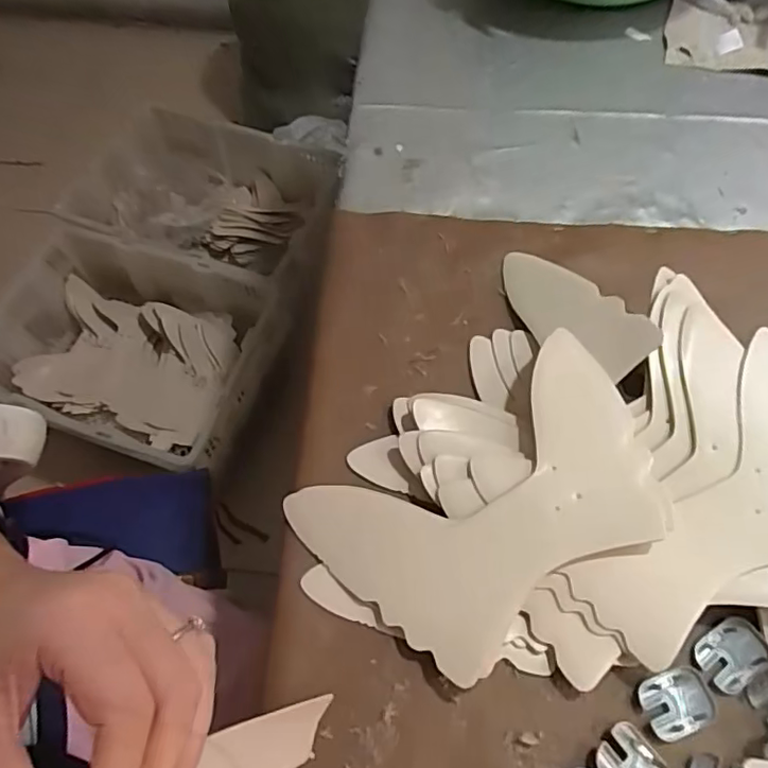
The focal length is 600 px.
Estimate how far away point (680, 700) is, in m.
0.326
